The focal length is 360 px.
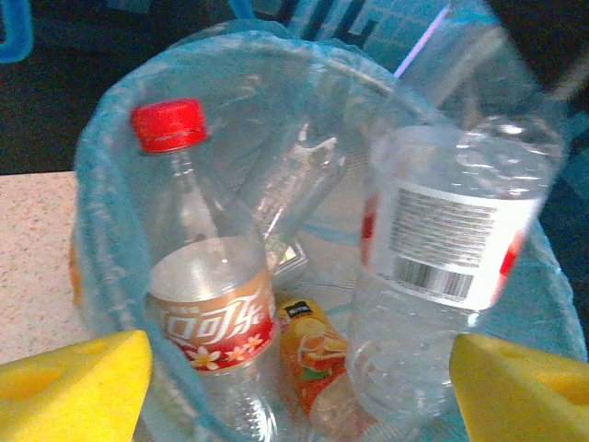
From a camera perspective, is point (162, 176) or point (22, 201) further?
point (22, 201)

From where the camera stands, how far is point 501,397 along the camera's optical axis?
7.1 cm

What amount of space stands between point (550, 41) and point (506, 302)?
18.0cm

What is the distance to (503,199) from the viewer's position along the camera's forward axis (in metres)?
0.113

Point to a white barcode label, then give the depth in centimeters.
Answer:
(451, 258), 12.3 centimeters

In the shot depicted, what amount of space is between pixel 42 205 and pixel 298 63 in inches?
12.87

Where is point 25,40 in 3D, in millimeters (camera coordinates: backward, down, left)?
(-293, -148, 222)

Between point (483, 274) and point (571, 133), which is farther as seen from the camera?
point (571, 133)

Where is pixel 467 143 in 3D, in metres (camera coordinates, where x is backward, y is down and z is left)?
(-0.119, -0.026, -0.058)

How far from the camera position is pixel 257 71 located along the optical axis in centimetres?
23.4

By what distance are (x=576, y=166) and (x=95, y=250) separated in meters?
0.565

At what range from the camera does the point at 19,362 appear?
0.237ft

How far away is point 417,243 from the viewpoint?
12.8cm

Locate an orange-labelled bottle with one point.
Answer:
[311, 359]

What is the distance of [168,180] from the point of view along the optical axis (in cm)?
15.7

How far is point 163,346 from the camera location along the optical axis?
4.09 inches

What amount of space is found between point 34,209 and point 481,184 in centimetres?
43.4

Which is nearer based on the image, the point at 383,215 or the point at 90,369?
the point at 90,369

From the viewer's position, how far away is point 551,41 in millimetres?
72
